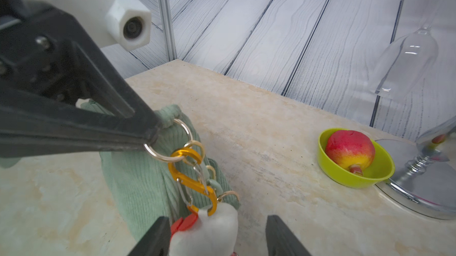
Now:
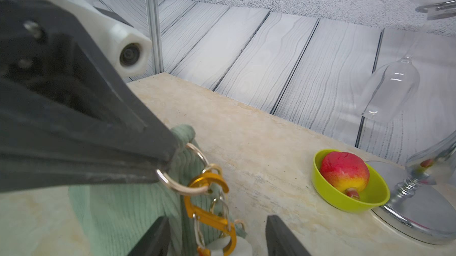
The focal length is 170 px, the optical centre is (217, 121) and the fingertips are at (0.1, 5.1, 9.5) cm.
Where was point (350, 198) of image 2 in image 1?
[352, 174]
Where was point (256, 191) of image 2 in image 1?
[262, 168]
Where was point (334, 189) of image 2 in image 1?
[337, 166]
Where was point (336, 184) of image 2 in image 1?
[339, 161]
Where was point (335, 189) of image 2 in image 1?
[337, 166]
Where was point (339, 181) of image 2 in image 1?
[342, 158]
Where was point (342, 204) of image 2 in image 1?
[345, 180]
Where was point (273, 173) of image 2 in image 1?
[279, 152]
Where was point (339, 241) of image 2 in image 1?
[338, 212]
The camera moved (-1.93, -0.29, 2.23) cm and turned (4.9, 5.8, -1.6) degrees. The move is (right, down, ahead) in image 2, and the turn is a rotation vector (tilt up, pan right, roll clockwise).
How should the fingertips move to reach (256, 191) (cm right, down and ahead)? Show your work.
Match in image 1: (262, 168)
Lens distortion: small
Without the rotation = (262, 168) rotated by (-4.9, -5.8, 1.6) degrees = (243, 184)
Parallax in x = 243 - 256 = -13 px
Pixels from centre = 243 - 217 = 26 px
Depth = (focal length * move right - pixels from centre * move ahead) / parallax = (170 * (-1.93) - 26 * 2.23) / (-13) = (-328.1 - 57.98) / (-13) = -386.08 / (-13) = 29.7 cm
Right of the camera ≈ 6.8 cm
Down from the camera ≈ 11.4 cm
Offset = (right, down, depth) - fingertips = (6.8, 11.4, 29.7) - (0.1, 5.1, 9.5) = (6.7, 6.3, 20.2) cm
Would the fingertips close on that exact spot? no
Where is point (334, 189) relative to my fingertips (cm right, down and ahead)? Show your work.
Match in image 1: (337, 166)
Lens distortion: small
Without the rotation = (337, 166) rotated by (-4.9, -5.8, 1.6) degrees = (314, 182)
Parallax in x = 314 - 334 = -20 px
Pixels from centre = 314 - 217 = 97 px
Depth = (focal length * move right - pixels from centre * move ahead) / parallax = (170 * (-1.93) - 97 * 2.23) / (-20) = (-328.1 - 216.31) / (-20) = -544.41 / (-20) = 27.2 cm
Right of the camera ≈ 18.7 cm
Down from the camera ≈ 10.0 cm
Offset = (right, down, depth) - fingertips = (18.7, 10.0, 27.2) - (0.1, 5.1, 9.5) = (18.6, 4.9, 17.7) cm
Would the fingertips close on that exact spot? no
